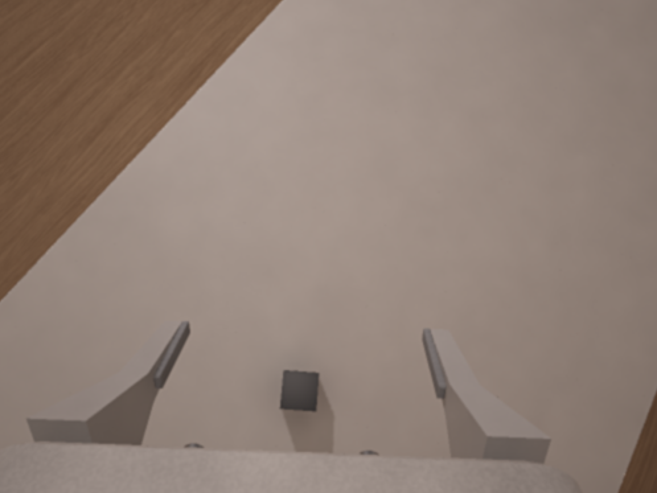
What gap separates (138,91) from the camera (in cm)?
128.4

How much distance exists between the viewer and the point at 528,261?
0.492 metres

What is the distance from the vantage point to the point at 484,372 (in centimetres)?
45.7

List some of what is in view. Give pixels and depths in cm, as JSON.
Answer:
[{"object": "cube", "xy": [299, 390], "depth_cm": 40.6}]

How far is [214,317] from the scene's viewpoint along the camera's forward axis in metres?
0.448

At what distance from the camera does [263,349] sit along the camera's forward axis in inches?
17.49

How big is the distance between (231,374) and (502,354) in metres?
0.275

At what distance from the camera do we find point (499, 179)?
51.6 cm

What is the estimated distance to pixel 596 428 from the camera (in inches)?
17.81

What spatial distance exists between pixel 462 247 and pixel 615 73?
0.333 metres

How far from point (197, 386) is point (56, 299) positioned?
167 millimetres

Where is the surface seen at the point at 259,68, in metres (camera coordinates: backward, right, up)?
(-0.528, -0.084, 0.219)

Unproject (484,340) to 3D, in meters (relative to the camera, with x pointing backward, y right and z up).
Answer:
(-0.466, 0.162, -0.097)

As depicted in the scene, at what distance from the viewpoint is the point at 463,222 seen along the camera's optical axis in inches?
19.60
